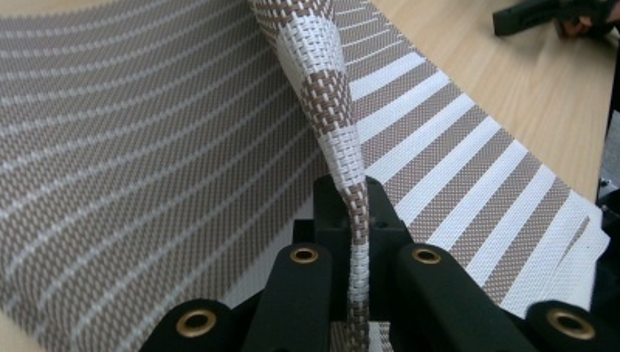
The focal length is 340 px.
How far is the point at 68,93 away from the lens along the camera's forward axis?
0.149m

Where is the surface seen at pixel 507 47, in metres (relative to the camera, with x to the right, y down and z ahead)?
(0.168, -0.109, 0.282)

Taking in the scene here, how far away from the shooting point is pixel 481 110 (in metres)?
0.230

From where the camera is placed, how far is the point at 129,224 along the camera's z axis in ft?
0.425

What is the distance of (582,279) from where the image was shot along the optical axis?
0.179 m

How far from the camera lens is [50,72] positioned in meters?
0.152

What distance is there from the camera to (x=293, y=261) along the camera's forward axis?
71 mm

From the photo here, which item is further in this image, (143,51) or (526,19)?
(526,19)

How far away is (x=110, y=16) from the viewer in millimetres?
182

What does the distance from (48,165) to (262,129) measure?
3.54 inches

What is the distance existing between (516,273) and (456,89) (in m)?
0.129

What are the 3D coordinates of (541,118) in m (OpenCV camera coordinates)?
(0.172, -0.043, 0.246)

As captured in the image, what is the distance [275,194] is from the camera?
15.5 cm

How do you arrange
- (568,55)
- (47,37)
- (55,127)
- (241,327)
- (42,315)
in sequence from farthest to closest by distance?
(568,55), (47,37), (55,127), (42,315), (241,327)

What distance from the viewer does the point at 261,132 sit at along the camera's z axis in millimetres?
170

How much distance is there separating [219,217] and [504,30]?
274 millimetres

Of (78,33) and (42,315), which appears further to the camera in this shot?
(78,33)

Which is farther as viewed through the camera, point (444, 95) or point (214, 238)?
point (444, 95)

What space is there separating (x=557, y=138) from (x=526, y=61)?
80mm

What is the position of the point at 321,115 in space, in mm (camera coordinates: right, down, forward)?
(3, -15, 84)

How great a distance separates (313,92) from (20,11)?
0.183 meters

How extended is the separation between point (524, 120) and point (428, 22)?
106 mm

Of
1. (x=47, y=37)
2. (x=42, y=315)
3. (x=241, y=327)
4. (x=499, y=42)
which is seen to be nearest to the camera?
(x=241, y=327)
